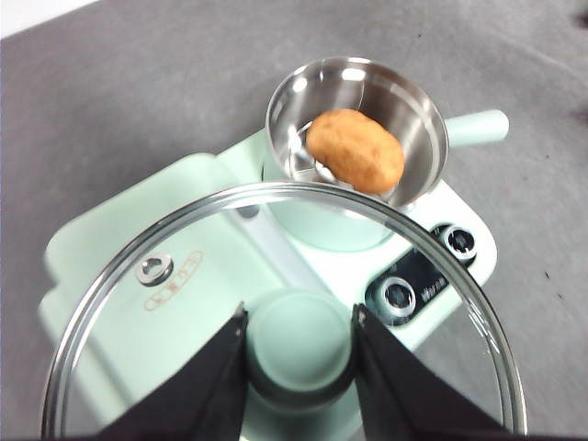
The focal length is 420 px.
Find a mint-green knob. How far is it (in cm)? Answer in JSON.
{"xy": [299, 337], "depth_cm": 10.5}
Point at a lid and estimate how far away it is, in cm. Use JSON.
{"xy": [275, 312], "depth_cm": 10.8}
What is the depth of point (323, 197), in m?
0.181
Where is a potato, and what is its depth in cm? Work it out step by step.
Pixel: (356, 150)
Edge pixels: (316, 118), (399, 182)
Size in pixels = sqrt((399 - 316)^2 + (182 - 118)^2) = 105 px
True size ≈ 9.3 cm
Depth = focal length * true size / size in pixels = 420 * 9.3 / 105 = 37.2 cm
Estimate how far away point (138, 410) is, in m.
0.074
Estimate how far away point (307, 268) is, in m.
0.311
